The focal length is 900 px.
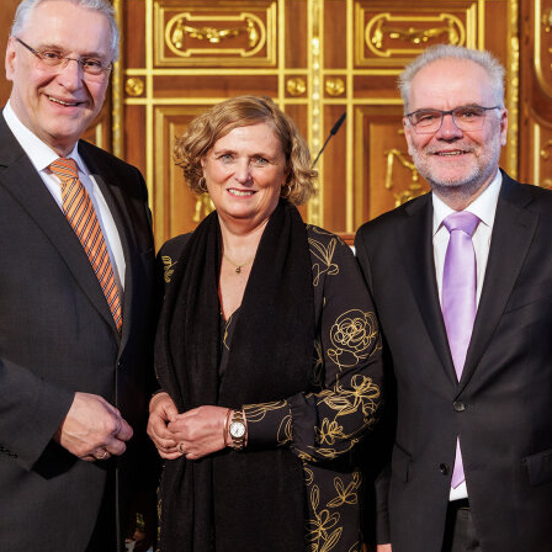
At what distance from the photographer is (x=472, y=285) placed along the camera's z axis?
177 cm

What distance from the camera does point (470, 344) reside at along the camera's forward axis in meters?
1.71

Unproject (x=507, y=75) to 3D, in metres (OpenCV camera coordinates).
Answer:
(1.25, -1.08, 4.93)

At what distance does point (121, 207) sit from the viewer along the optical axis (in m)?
1.91

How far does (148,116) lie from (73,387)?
3439 mm

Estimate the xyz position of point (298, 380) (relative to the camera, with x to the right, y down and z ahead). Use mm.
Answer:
(45, 204, 1774)

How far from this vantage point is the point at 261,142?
6.19 ft

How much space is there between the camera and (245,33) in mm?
4913

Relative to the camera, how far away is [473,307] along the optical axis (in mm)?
1763

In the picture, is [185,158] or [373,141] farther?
[373,141]

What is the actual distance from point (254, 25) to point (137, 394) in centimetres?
349

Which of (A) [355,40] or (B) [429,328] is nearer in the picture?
(B) [429,328]

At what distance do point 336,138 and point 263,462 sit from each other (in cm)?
339

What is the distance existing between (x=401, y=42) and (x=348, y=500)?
3.60 metres

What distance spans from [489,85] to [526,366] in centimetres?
57

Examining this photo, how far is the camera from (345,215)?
4.95 m

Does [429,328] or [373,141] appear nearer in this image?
[429,328]

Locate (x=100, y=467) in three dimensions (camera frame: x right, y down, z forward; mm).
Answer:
(-333, 363, 1701)

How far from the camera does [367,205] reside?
497 centimetres

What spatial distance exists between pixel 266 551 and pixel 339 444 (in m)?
0.27

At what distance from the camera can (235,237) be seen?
1.96 meters
